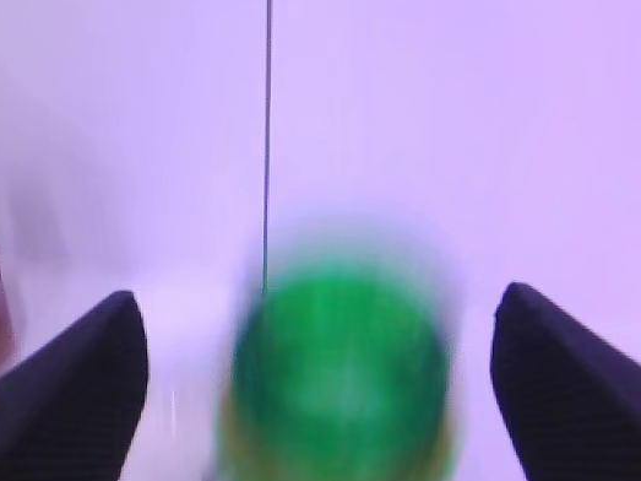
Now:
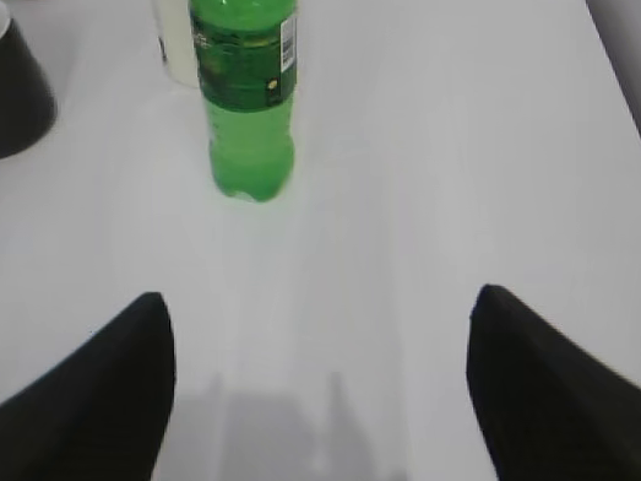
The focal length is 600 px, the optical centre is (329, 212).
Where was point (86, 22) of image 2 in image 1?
hidden
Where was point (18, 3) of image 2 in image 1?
out of view
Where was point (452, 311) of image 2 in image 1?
out of view
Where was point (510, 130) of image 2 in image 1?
out of view
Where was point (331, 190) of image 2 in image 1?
out of view
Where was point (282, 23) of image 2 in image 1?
out of view
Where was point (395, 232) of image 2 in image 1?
out of view
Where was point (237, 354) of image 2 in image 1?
out of view
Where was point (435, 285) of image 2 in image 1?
out of view
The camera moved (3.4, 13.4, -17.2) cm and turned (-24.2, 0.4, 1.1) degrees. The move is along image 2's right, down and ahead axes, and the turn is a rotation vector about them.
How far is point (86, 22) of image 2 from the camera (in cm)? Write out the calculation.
Match in image 1: hidden, so can't triangulate
Depth ~ 51.5 cm
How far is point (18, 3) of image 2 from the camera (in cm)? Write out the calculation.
Match in image 1: out of view, so can't triangulate
Depth ~ 52.7 cm
